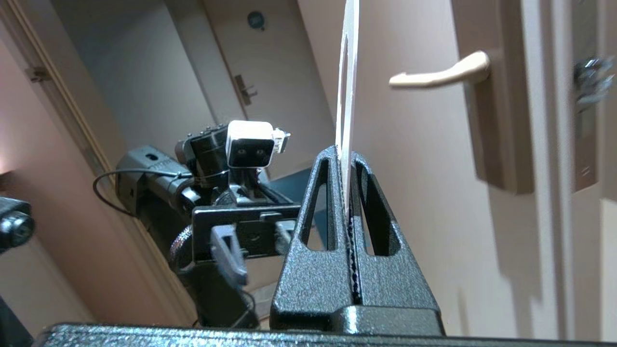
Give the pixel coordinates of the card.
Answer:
(347,72)

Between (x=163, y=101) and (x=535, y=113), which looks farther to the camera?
(x=163, y=101)

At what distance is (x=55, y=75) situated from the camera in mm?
1077

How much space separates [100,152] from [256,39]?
8.866 feet

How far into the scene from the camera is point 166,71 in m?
3.296

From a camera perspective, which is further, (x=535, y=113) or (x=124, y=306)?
(x=124, y=306)

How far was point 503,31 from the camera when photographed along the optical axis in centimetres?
29.2

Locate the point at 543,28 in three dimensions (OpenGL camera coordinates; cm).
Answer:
(20.6, 13.0, -27.2)

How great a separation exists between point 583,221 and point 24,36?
1.516m

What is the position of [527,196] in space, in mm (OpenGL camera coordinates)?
(256, -25, -364)

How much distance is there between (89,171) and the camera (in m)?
1.147

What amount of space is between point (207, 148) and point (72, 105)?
3.566ft

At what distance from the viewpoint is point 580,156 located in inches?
12.32

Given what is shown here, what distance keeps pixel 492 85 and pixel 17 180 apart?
1.507 m

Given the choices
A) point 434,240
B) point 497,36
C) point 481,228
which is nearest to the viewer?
point 497,36

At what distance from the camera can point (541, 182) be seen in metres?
0.338

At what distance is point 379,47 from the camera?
22.91 inches

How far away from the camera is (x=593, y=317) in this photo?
1.285 ft
